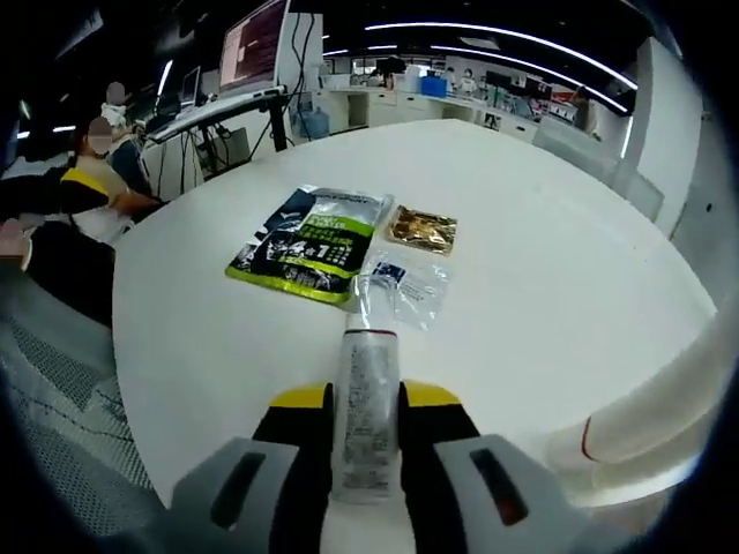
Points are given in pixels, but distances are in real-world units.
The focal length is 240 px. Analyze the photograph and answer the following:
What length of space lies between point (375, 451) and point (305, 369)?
6.7cm

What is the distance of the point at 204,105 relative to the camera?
1.326ft

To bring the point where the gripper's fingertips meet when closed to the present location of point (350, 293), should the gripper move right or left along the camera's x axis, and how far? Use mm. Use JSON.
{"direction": "left", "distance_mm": 23}

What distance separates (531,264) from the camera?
0.635ft

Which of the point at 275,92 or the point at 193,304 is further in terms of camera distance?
the point at 275,92

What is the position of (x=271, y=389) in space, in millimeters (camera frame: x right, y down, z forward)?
(-54, 64, 119)

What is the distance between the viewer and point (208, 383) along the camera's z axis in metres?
0.12

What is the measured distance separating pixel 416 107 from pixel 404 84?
1.298ft

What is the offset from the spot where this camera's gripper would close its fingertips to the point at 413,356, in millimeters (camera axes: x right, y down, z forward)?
(16, -8, 9)

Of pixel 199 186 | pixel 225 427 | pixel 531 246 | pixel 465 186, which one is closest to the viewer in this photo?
pixel 225 427

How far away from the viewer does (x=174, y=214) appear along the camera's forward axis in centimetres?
26.6

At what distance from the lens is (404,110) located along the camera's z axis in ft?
7.04

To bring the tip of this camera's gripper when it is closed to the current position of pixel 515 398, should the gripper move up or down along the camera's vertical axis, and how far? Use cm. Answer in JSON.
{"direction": "down", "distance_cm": 1.8}

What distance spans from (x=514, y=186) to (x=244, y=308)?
0.41 metres

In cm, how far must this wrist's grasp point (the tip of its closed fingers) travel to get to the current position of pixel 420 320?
4.4

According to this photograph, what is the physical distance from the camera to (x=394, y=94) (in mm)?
2095

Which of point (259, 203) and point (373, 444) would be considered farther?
point (259, 203)

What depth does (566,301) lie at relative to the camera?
162 millimetres

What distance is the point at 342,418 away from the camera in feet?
0.29

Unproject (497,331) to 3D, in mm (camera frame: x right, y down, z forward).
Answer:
(89, 38, 146)

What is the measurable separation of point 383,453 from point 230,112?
490mm

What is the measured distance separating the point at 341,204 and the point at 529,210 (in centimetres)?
25.0

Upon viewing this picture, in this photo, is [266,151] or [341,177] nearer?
[341,177]

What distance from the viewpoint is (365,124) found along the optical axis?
3258mm

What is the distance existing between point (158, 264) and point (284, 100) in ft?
1.42

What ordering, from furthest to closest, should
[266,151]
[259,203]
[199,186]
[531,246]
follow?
[266,151] → [199,186] → [259,203] → [531,246]

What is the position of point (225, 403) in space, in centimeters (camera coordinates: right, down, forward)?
(-8.3, 7.4, 11.0)
